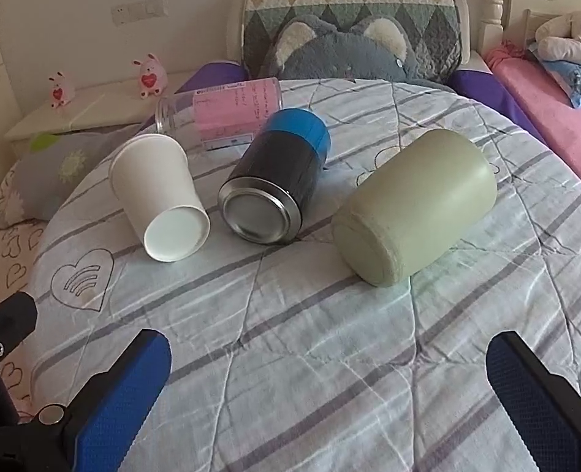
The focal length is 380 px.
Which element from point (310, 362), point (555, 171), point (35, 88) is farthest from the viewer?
point (35, 88)

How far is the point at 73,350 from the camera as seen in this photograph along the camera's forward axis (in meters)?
0.232

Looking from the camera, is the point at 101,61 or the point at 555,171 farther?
the point at 101,61

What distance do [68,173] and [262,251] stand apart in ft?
3.402

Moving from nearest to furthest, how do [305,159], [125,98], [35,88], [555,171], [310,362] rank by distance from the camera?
[310,362]
[305,159]
[555,171]
[125,98]
[35,88]

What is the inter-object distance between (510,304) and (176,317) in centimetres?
22.7

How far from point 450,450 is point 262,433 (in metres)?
0.101

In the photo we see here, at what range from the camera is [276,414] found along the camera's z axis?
0.631ft

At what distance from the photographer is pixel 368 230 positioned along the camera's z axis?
0.729 feet

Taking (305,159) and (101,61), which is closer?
(305,159)

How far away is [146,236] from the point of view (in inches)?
10.11

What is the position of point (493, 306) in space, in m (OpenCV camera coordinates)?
(0.134, 0.048, 0.222)

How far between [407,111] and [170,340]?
378mm

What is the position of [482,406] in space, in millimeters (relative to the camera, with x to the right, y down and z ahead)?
(104, 96, 175)

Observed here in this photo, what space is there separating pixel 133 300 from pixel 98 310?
0.030 m

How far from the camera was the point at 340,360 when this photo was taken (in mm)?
214

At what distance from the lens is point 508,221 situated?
280 mm

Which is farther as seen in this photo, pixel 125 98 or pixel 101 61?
pixel 101 61

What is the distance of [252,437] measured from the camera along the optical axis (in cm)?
18.3

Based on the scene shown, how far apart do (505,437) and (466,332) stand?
0.241 ft

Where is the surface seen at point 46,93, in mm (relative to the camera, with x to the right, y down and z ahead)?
(-1290, -720, 1567)

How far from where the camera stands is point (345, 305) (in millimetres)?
244

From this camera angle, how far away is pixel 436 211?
0.230m
